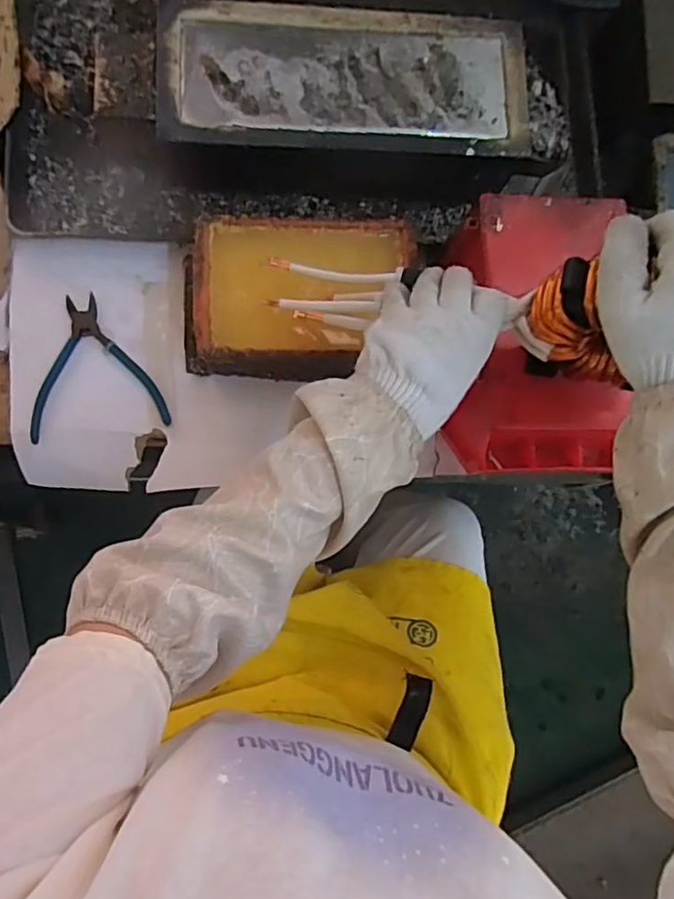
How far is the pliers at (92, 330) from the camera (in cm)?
57.4
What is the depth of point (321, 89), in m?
0.55
